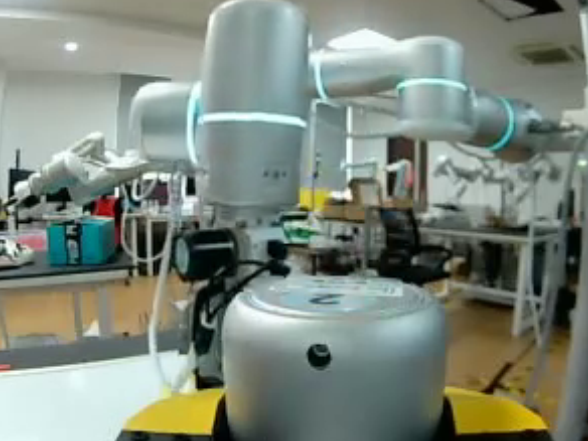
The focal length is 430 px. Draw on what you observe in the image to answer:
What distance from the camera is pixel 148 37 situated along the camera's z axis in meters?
3.750

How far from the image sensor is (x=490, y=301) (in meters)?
3.680

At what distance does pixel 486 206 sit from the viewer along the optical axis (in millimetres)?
3444

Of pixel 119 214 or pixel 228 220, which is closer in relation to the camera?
pixel 228 220

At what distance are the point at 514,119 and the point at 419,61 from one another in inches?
11.55

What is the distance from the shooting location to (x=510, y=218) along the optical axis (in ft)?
10.601

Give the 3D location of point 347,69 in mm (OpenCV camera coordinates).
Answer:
(94, -278, 745)

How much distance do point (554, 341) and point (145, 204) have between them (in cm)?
419.1

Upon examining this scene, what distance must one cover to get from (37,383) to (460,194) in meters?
3.542

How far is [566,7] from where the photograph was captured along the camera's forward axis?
2.606m

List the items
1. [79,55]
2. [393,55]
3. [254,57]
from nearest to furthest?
[254,57] → [393,55] → [79,55]

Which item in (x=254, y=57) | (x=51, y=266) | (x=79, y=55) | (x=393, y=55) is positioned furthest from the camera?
(x=79, y=55)

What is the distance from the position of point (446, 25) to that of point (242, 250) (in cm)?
387.4

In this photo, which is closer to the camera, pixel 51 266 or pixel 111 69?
pixel 51 266

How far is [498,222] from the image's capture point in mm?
3270

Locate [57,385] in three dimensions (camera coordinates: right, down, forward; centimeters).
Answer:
(-34.4, 23.4, 51.0)

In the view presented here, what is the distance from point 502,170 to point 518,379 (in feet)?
6.538

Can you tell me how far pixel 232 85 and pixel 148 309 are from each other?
3.371 m

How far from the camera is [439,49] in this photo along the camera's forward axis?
0.649 meters

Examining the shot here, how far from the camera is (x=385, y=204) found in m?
4.312

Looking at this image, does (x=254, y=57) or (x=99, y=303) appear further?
(x=99, y=303)

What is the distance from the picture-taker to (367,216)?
4.245 meters

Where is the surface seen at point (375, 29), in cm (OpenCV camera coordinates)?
(75.1, -184.2, 375.4)
